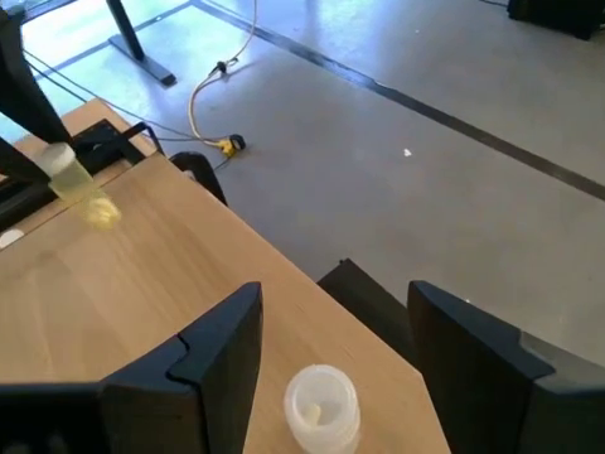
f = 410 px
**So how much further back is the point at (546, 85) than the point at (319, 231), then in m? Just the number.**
0.40

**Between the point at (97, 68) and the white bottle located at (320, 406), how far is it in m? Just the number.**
2.91

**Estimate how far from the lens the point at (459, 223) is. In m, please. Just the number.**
1.52

